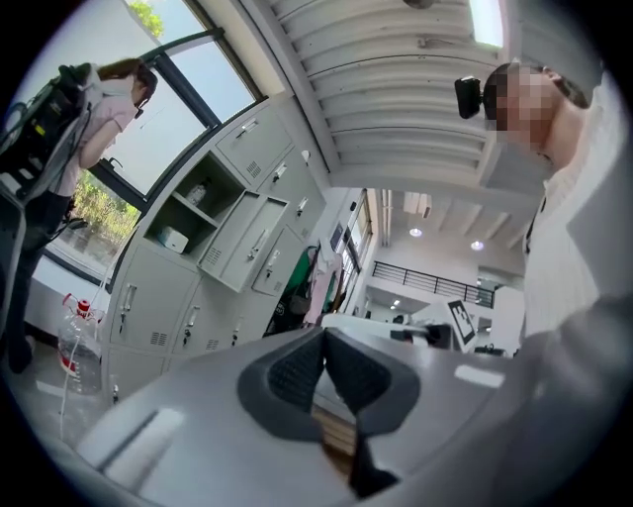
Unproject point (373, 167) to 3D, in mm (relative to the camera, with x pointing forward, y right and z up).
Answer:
(1670, 693, 1084)

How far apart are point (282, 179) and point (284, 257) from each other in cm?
49.1

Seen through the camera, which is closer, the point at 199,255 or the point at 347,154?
the point at 199,255

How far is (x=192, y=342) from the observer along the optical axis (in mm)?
525

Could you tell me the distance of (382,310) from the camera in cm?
434.3

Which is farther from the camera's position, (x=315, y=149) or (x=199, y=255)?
(x=315, y=149)

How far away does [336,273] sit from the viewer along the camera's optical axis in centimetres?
186.3

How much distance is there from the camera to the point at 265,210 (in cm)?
61.5

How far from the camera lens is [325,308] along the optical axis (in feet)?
5.963

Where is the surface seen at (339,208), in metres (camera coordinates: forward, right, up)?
(2.457, 0.363, 0.769)

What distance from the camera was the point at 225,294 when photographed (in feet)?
2.173

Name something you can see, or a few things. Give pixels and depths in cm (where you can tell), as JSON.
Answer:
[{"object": "railed gallery", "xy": [434, 282], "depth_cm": 373.7}, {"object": "ribbed ceiling", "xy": [395, 100]}]

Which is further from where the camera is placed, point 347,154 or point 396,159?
point 347,154

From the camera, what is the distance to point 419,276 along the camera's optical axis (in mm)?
3965

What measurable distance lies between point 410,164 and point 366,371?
201.6 cm

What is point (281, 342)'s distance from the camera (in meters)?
0.080

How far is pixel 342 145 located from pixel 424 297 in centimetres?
447.7

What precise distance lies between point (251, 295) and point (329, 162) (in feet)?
6.044
